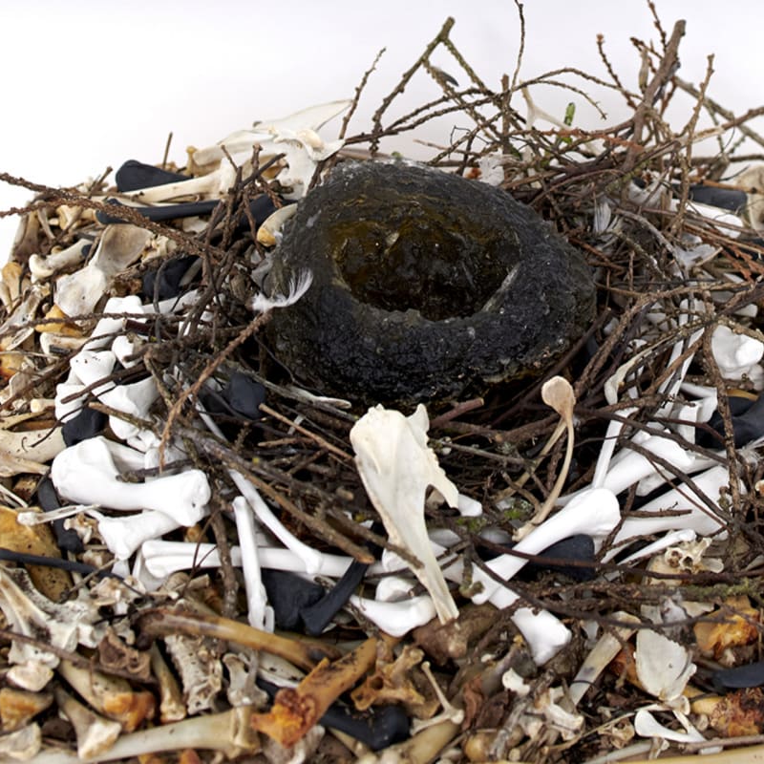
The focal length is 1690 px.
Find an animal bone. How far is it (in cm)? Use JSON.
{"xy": [406, 488], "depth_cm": 64.7}
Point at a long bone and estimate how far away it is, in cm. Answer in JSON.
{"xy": [109, 492], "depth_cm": 69.7}
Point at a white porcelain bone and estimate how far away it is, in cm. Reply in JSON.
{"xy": [265, 557], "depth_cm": 68.6}
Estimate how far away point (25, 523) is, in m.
0.696
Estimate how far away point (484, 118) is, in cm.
82.9
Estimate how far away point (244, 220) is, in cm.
81.1
